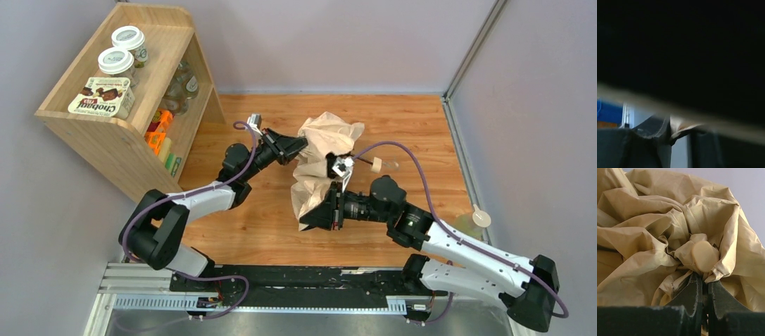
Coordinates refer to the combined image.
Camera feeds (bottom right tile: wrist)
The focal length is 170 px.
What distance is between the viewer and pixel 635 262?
129 mm

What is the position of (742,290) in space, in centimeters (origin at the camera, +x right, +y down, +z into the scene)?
(5.3, 3.3, 14.1)

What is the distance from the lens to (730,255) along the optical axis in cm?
11.6

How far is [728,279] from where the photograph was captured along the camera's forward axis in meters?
0.142

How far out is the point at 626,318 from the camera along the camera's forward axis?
34 millimetres

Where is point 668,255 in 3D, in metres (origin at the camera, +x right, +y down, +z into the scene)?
(-0.008, 0.002, 0.133)

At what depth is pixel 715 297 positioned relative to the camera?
85mm

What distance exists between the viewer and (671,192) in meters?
0.167

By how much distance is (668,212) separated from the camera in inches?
5.40

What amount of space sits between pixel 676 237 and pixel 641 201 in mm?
46

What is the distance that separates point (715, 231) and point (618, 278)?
0.082m

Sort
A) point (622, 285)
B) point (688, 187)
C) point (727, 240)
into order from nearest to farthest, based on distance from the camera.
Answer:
1. point (727, 240)
2. point (622, 285)
3. point (688, 187)

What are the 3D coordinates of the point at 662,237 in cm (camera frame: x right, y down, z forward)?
(-1.4, -1.2, 14.0)

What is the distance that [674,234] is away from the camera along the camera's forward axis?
13.9 centimetres

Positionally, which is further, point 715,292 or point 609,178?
point 609,178

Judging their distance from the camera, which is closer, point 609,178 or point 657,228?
point 657,228

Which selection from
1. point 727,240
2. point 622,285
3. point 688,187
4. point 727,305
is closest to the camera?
point 727,305

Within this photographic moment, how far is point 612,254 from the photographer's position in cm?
17.8

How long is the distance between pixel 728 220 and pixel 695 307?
78 millimetres

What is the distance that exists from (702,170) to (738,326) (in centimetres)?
72.0

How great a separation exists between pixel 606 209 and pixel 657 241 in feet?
0.271

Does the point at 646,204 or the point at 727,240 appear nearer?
the point at 727,240

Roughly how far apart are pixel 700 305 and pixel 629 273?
70 mm
